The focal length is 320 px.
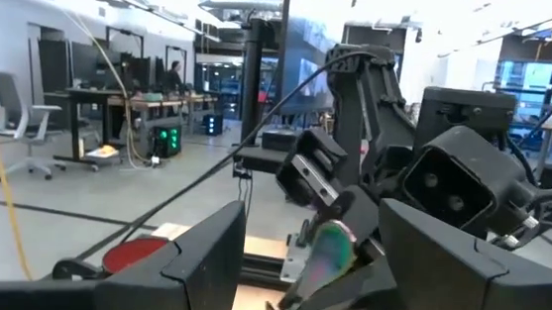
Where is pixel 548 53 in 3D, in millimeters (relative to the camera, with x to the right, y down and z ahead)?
(4182, -1551, 4800)

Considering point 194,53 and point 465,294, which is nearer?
point 465,294

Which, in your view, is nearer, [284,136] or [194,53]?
[284,136]

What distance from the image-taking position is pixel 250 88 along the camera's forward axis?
3.298 ft

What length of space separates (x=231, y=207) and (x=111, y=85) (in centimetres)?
454.8

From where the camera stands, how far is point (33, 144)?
336.8 cm

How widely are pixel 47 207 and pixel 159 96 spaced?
2.32m

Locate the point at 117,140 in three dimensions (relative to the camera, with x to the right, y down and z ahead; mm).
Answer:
(-2133, -200, 4320)

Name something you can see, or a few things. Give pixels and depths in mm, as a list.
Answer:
- iridescent spoon (329, 250): 174 mm

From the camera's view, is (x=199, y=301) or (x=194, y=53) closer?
(x=199, y=301)

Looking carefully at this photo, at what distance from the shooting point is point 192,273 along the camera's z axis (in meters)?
0.06

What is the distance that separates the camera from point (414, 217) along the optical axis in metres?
0.09

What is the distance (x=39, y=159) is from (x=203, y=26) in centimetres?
330.2

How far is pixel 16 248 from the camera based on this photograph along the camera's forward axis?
2137mm

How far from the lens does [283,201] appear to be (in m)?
3.36

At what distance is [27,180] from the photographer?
3306 millimetres

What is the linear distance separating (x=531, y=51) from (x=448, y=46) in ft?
4.00

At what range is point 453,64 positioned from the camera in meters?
5.14
